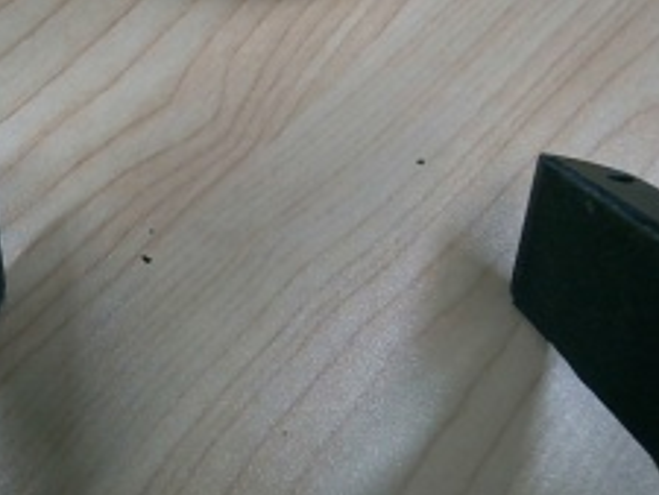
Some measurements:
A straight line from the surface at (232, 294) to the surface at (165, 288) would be 1.1 cm long.
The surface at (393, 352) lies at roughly 10.3 cm from the camera.
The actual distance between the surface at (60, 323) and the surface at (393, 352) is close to 5.2 cm.
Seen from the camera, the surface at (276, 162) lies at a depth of 11.1 cm.
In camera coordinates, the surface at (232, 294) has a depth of 10.1 cm.
